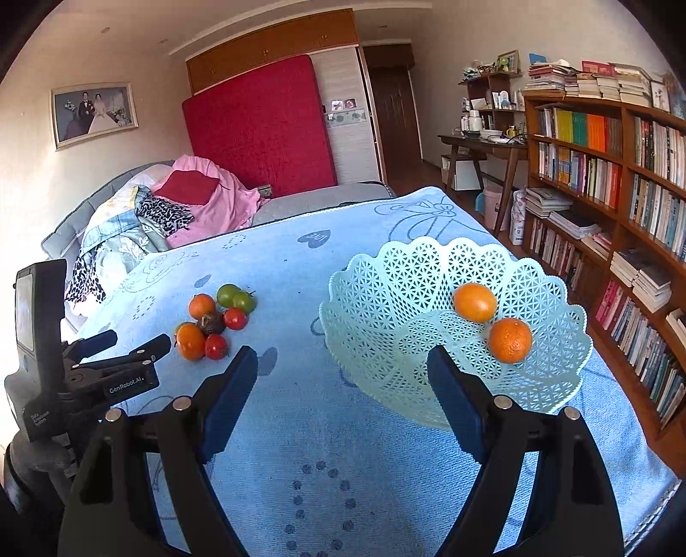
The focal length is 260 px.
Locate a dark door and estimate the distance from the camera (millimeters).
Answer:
[397, 116], 4609 millimeters

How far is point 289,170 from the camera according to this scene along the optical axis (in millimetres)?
2943

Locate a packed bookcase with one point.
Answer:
[609, 172]

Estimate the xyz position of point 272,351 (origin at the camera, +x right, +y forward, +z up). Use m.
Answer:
(-0.070, 0.264, -0.074)

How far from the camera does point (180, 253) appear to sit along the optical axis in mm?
567

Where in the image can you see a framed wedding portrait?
[94, 114]

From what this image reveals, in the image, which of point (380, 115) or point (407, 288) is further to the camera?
point (380, 115)

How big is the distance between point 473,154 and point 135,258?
9.856 feet

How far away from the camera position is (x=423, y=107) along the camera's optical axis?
399.4 centimetres

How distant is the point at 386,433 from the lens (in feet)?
0.544

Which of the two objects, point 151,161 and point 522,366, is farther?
point 151,161

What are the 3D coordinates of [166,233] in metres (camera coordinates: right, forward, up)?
(-0.879, 1.112, 0.242)

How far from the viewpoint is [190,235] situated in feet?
4.044

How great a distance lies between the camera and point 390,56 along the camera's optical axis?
3475 mm

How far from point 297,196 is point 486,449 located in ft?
7.795

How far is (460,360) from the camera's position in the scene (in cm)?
19.6

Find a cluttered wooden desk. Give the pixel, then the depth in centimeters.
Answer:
(485, 146), 141.5 centimeters

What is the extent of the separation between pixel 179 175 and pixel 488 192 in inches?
99.08

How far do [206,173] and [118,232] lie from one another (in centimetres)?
114.0

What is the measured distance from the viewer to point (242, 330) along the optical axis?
0.298 m

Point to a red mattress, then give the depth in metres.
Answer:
(262, 129), 2.710 metres

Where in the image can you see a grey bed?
(73, 232)
